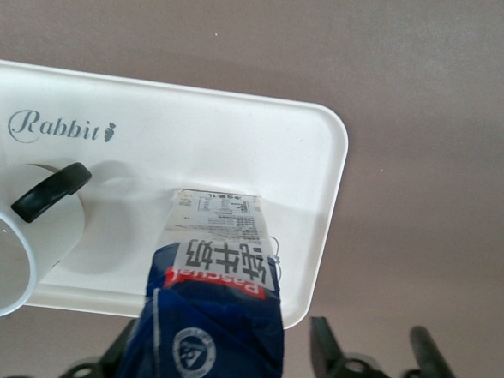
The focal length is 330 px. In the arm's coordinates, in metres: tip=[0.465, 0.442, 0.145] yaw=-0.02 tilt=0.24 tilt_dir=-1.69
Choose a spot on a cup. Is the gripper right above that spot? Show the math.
Cup: pixel (28, 222)
Going straight down, the gripper lands at: (240, 216)
Gap right in the picture ~ -0.136 m
Gap up in the picture ~ 0.029 m
Picture right, in the arm's axes = (cos(yaw), sin(yaw)) = (cos(-0.02), sin(-0.02)) = (1.000, -0.020)
Picture up, in the arm's axes = (-sin(yaw), cos(yaw)) = (0.020, 1.000)
Move = gap right * picture right + gap up * picture up = -0.136 * (1.000, -0.020) + 0.029 * (0.020, 1.000) = (-0.135, 0.032) m
New position = tip + move = (0.465, 0.442) + (-0.135, 0.032) = (0.330, 0.474) m
Distance to move = sqrt((-0.135)**2 + 0.032**2) = 0.139 m
Lined up (within 0.02 m)? 0.139 >= 0.02, so no
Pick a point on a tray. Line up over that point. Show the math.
Tray: pixel (150, 139)
Going straight down, the gripper lands at: (240, 216)
Gap right in the picture ~ -0.073 m
Gap up in the picture ~ 0.071 m
Picture right, in the arm's axes = (cos(yaw), sin(yaw)) = (cos(-0.02), sin(-0.02)) = (1.000, -0.020)
Picture up, in the arm's axes = (-sin(yaw), cos(yaw)) = (0.020, 1.000)
Move = gap right * picture right + gap up * picture up = -0.073 * (1.000, -0.020) + 0.071 * (0.020, 1.000) = (-0.072, 0.072) m
New position = tip + move = (0.465, 0.442) + (-0.072, 0.072) = (0.393, 0.514) m
Distance to move = sqrt((-0.072)**2 + 0.072**2) = 0.102 m
Already lined up (within 0.02 m)? 0.102 >= 0.02, so no
